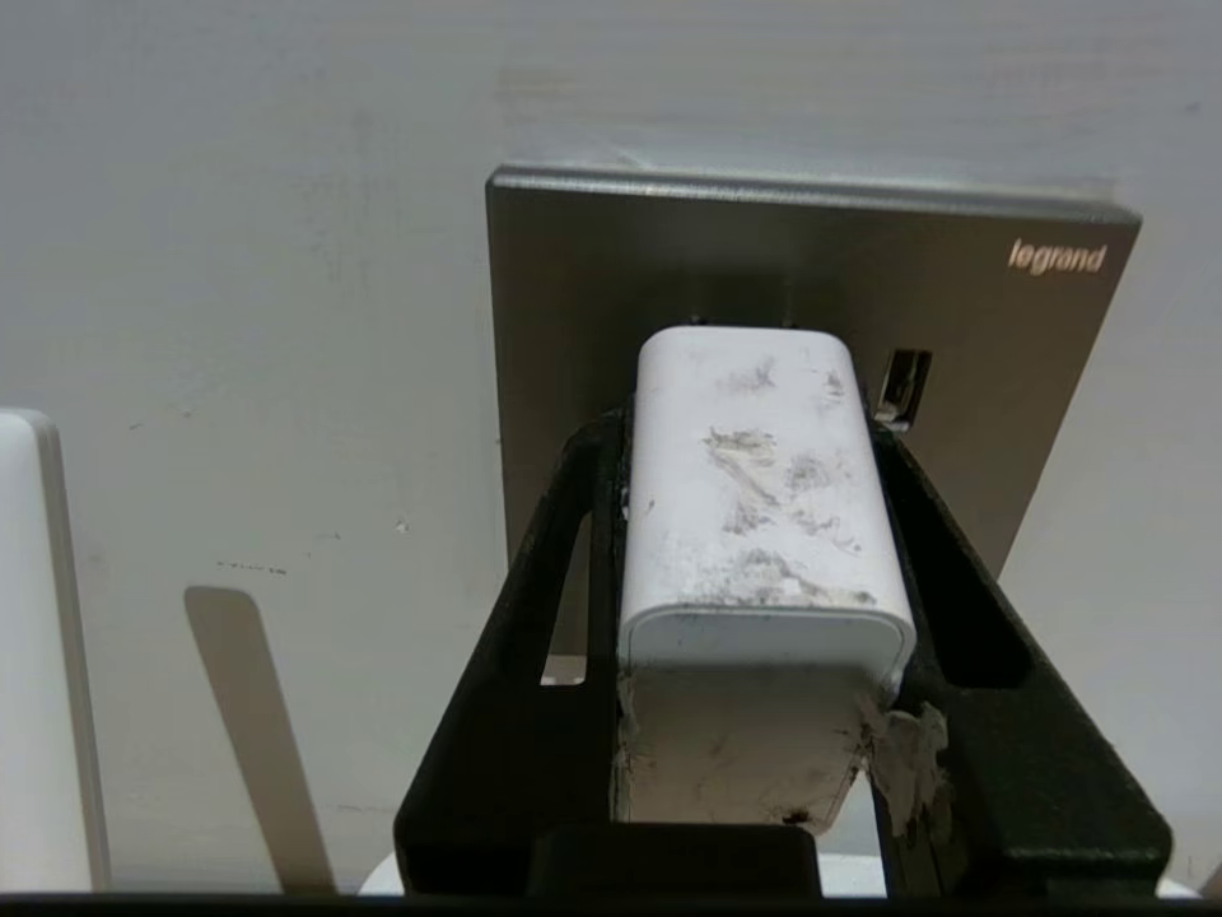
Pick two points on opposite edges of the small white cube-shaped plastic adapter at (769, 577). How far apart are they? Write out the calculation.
Real size ≈ 2.9 cm
Endpoints: (625, 569), (903, 585)
Size in pixels = √((903 − 625)² + (585 − 569)²) = 278 px
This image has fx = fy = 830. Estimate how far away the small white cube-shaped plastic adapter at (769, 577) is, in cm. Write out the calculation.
Distance = focal length × real size / size in pixels = 830 × 2.9 / 278 = 8.7 cm
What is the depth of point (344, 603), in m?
0.171
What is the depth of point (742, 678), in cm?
9.0
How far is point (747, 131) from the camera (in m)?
0.115
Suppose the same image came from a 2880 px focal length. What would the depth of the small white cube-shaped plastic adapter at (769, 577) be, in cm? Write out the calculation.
Distance = focal length × real size / size in pixels = 2880 × 2.9 / 278 = 30.0 cm
